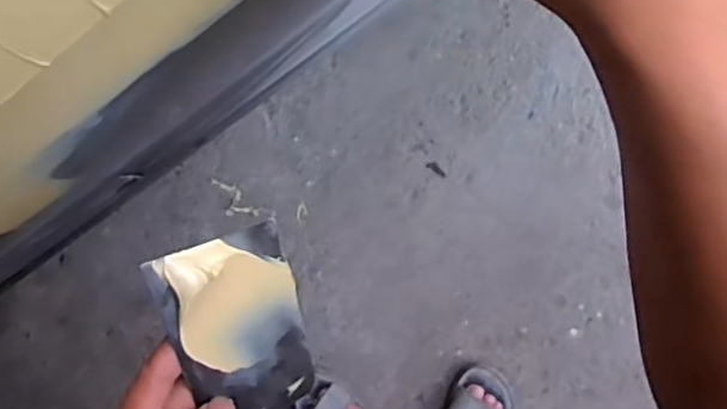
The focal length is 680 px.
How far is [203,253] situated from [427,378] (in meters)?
0.854

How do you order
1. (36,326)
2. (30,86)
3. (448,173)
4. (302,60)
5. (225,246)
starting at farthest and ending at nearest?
(36,326)
(448,173)
(302,60)
(225,246)
(30,86)

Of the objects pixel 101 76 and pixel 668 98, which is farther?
pixel 101 76

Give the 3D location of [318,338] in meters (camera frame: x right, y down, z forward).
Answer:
(-0.077, 0.223, 1.146)

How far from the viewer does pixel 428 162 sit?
1.097 meters

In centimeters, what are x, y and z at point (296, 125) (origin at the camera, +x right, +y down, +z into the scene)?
(-11.6, -13.4, 114.4)

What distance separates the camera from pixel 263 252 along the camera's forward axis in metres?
0.358

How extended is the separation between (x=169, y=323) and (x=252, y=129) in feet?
2.740

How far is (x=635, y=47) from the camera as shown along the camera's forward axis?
0.233 meters

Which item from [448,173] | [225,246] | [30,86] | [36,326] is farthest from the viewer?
[36,326]

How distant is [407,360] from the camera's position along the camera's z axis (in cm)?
112.2

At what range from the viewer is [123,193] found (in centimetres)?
85.7

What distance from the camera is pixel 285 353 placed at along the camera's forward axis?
0.394m

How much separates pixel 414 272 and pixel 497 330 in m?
0.162

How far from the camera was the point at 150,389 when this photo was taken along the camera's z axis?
0.341m

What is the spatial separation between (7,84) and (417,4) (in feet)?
2.837

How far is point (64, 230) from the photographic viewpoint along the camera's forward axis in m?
0.837

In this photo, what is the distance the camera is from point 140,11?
31.1 cm

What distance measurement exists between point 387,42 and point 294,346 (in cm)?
78.6

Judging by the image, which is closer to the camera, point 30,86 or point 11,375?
point 30,86

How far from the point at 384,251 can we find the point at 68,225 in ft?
1.664

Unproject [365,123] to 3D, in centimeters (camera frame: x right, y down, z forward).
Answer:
(0.1, -13.5, 112.7)

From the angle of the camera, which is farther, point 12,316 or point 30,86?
point 12,316
